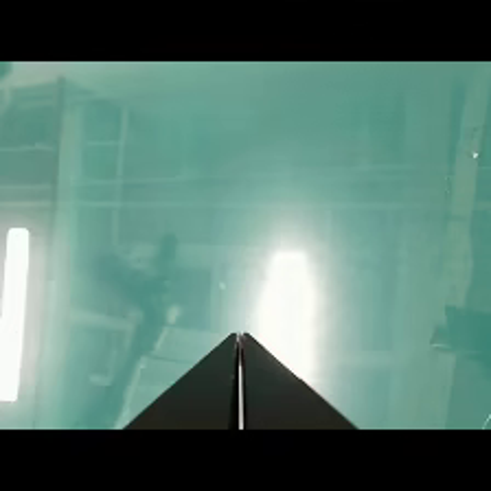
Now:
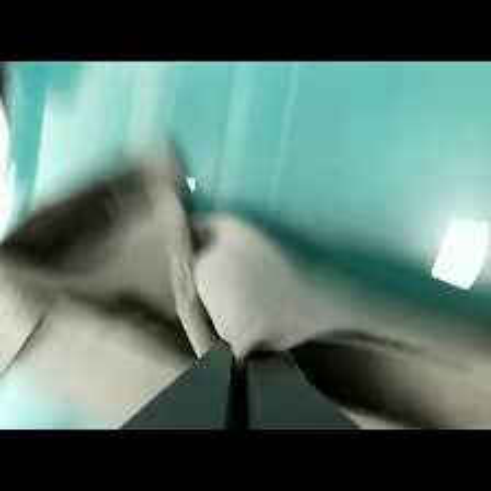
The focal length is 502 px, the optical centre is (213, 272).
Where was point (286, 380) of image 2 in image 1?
on the gripper
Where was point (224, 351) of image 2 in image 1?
on the gripper
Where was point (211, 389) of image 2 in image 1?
on the gripper
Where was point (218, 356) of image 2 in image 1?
on the gripper
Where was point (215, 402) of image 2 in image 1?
on the gripper
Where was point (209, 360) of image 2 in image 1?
on the gripper
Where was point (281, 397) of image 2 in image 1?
on the gripper
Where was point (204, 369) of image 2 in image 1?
on the gripper
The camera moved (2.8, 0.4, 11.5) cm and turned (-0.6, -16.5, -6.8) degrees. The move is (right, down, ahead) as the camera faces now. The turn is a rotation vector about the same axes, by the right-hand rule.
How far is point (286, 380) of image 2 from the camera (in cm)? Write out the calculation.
Same point in image 1: it moves with the camera, so can't triangulate
Estimated depth ≈ 12.6 cm
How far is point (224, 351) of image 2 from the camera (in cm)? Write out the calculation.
Same point in image 1: it moves with the camera, so can't triangulate
Estimated depth ≈ 14.9 cm
